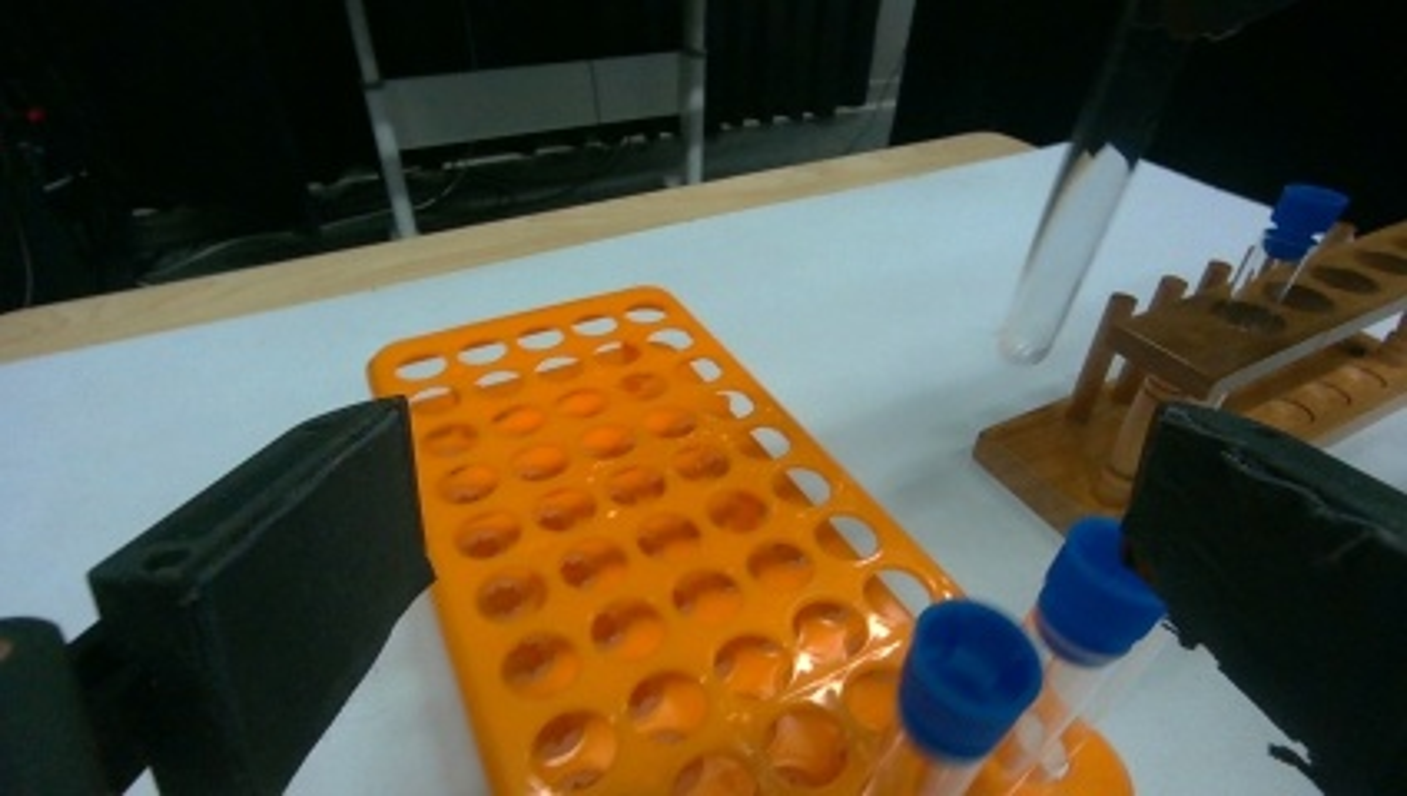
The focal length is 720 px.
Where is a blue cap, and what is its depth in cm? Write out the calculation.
Position in the image: (970, 684)
Opposite edges: (907, 663), (1026, 703)
Span in the image = √((1026 − 907)² + (703 − 663)²) = 126 px
Physical span ≈ 1.5 cm
Distance from the camera = focal length × physical span / span in the image = 720 × 1.5 / 126 = 8.6 cm
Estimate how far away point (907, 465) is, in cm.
30.0
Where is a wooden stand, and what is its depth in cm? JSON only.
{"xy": [1269, 356], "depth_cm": 22.0}
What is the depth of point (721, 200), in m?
0.556
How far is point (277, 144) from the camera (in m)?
1.428
